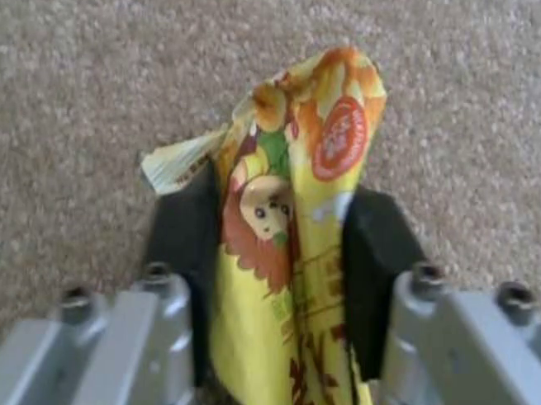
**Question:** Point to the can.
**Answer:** I don't see a can.

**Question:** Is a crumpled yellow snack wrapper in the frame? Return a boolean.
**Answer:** true

